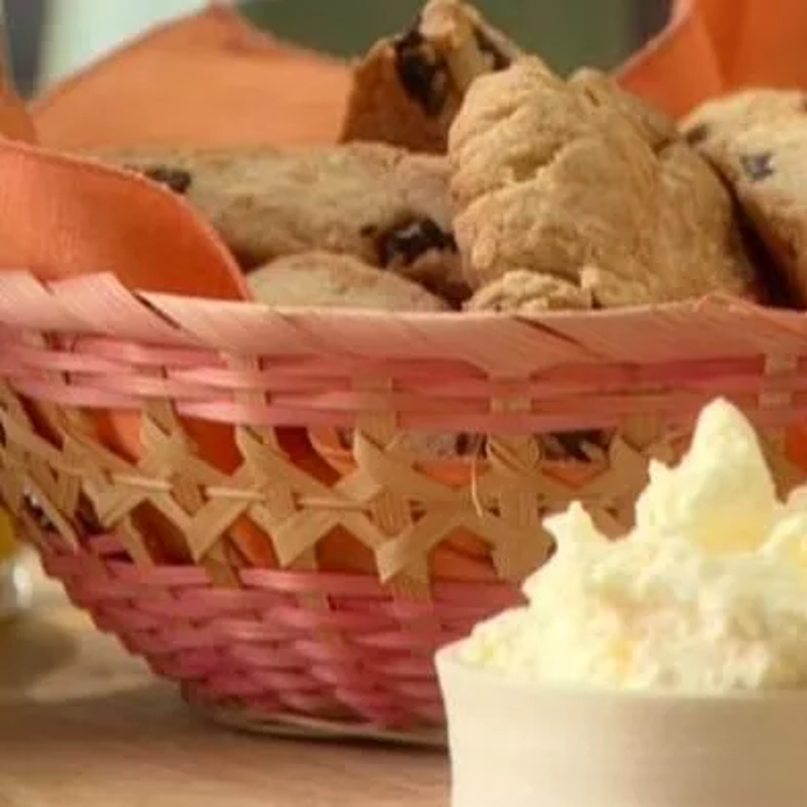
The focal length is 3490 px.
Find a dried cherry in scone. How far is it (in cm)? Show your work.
Position in the image: (413, 241)
Endpoints: (376, 249), (452, 235)
Size in pixels = sqrt((452 - 376)**2 + (249 - 235)**2) = 77 px
Actual size ~ 1.6 cm
Depth = focal length * actual size / size in pixels = 3490 * 1.6 / 77 = 72.5 cm
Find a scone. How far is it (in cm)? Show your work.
Position in the image: (319, 206)
Endpoints: (101, 157), (450, 231)
Size in pixels = sqrt((450 - 101)**2 + (231 - 157)**2) = 357 px
Actual size ~ 7.2 cm
Depth = focal length * actual size / size in pixels = 3490 * 7.2 / 357 = 70.4 cm
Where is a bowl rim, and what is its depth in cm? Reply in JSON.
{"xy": [645, 697], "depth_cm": 49.7}
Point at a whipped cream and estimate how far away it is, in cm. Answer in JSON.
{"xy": [744, 590], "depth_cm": 49.5}
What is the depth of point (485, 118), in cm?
67.2
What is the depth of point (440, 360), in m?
0.618
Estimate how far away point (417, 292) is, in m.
0.681
